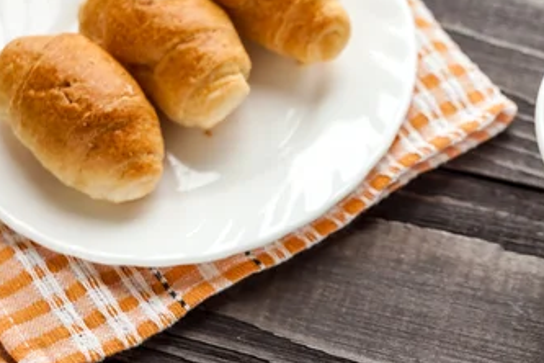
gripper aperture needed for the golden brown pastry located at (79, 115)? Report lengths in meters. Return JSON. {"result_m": 0.039}
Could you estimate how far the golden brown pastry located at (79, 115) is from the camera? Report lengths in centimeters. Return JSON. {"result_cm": 54.8}
